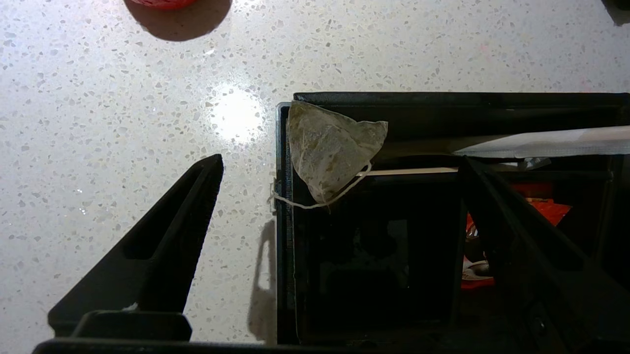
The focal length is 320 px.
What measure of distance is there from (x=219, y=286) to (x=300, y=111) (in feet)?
0.482

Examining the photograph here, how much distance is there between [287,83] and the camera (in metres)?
0.228

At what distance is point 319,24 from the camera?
0.232 m

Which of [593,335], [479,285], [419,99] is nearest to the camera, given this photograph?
[593,335]

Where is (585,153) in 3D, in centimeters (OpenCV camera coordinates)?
(13.5, -1.4, 15.5)

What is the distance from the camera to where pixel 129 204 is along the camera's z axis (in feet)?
0.704

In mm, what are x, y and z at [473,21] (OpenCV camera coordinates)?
(123, -123, 243)

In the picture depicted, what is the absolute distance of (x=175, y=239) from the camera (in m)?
0.081

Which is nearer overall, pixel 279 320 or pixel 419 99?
pixel 419 99

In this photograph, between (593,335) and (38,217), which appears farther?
(38,217)

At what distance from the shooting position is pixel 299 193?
0.142m

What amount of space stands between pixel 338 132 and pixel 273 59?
0.136 meters

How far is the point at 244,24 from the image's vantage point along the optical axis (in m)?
0.228

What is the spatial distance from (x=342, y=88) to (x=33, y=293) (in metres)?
0.251

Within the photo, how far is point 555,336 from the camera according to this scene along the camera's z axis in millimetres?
66

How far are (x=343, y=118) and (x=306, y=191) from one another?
0.118 ft

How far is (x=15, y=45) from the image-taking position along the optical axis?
0.702 ft

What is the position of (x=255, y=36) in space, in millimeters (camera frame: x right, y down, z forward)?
(-43, -104, 228)

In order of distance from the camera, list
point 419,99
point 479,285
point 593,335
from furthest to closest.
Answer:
point 479,285 > point 419,99 > point 593,335

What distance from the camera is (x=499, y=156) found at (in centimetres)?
17.3

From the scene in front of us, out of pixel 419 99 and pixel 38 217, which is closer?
pixel 419 99

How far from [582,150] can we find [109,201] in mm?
281
